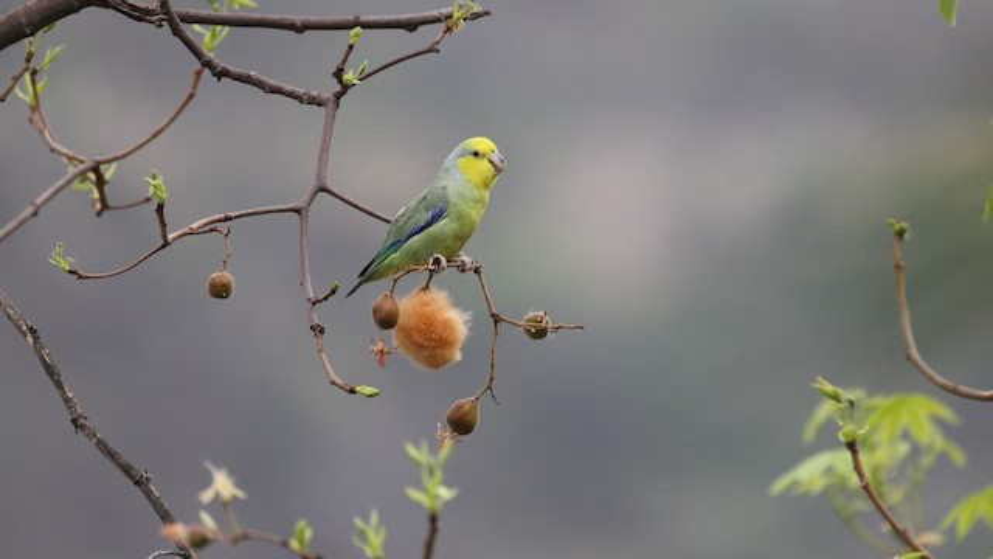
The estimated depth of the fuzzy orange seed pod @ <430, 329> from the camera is 1.16 metres.
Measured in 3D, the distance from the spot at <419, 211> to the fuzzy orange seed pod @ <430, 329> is 0.17 metres.
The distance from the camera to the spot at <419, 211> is 1.32 metres.
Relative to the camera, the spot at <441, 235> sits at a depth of 1.30 metres.
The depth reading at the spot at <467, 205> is 1.33 metres.
